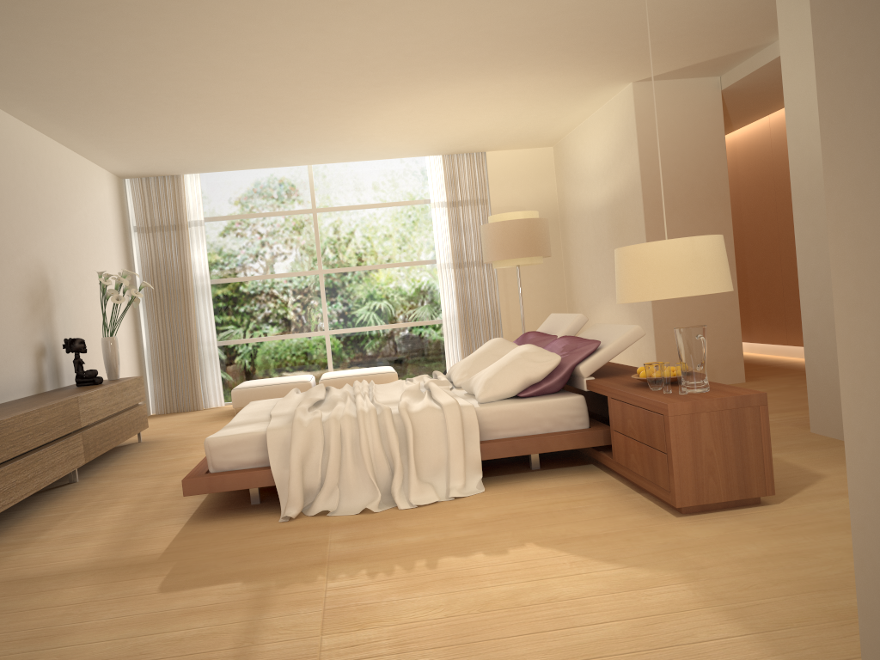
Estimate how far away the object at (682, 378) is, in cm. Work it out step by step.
Edge pixels: (680, 362), (682, 394)
Physical size ≈ 16.1 cm
Apparent size = √((682 − 680)² + (394 − 362)²) = 32 px
Focal length ≈ 760 px
Distance = focal length × physical size / apparent size = 760 × 16.1 / 32 = 382.4 cm
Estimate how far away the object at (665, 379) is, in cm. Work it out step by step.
Edge pixels: (665, 362), (668, 393)
Physical size ≈ 16.1 cm
Apparent size = √((668 − 665)² + (393 − 362)²) = 31 px
Distance = focal length × physical size / apparent size = 760 × 16.1 / 31 = 394.7 cm
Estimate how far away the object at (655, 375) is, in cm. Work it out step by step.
Edge pixels: (653, 361), (654, 391)
Physical size ≈ 15.3 cm
Apparent size = √((654 − 653)² + (391 − 361)²) = 30 px
Distance = focal length × physical size / apparent size = 760 × 15.3 / 30 = 387.6 cm
